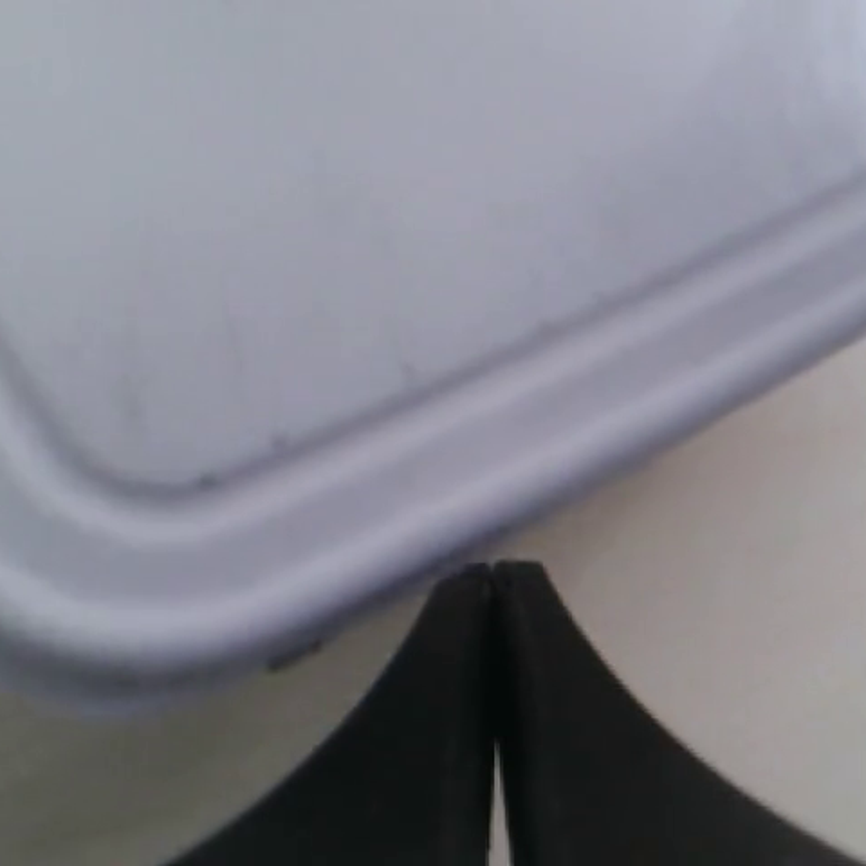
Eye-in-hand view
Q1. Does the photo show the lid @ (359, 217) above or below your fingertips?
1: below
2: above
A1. 2

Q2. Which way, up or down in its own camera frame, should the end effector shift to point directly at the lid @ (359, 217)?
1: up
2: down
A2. 1

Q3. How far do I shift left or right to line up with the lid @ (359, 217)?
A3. Left: 13 mm.

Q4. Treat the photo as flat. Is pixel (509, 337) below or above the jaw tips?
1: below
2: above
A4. 2

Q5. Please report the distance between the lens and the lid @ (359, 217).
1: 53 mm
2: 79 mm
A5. 2

